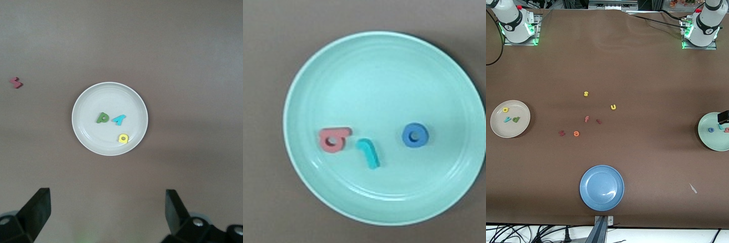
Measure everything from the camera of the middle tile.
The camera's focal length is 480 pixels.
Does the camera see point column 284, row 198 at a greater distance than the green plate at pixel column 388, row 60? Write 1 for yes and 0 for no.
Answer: 1
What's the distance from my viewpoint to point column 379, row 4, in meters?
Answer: 0.47 m
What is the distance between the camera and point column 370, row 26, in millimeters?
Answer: 477 mm
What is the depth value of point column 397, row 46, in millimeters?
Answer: 465 mm
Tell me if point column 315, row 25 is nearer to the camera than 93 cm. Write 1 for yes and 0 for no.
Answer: 1
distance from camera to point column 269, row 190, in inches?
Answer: 22 in
